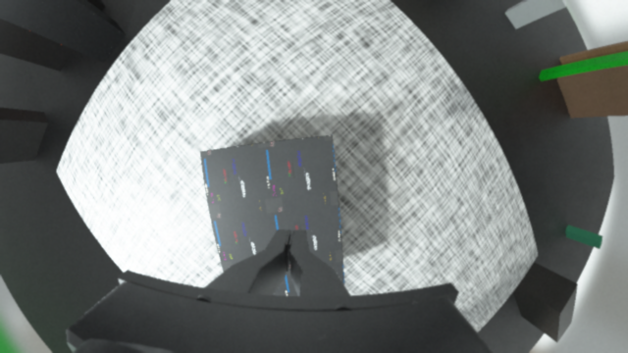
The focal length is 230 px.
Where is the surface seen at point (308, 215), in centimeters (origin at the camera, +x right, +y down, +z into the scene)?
(-0.6, 4.1, 23.8)

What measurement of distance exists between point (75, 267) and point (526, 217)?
231.6cm

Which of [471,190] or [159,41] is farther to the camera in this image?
[471,190]

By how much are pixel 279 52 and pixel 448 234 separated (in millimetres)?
416

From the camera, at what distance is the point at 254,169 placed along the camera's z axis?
0.23 m

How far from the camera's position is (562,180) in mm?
1183

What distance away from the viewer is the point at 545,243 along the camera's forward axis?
1224 mm

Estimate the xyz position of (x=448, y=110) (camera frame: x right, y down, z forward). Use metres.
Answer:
(0.230, -0.113, 0.329)

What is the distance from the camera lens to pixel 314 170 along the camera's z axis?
0.23m

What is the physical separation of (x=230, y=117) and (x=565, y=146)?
2618 mm

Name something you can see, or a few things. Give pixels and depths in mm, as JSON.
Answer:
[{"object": "box", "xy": [274, 199], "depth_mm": 232}]

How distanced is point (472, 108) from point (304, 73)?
30.7 cm

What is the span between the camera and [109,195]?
28.6 cm

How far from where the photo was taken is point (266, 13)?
284 millimetres

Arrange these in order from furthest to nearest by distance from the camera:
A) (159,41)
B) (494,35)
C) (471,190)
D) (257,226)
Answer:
(494,35) > (471,190) > (159,41) > (257,226)

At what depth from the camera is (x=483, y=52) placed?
3.194ft

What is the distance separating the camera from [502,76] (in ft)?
3.29

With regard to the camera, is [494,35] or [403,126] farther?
[494,35]
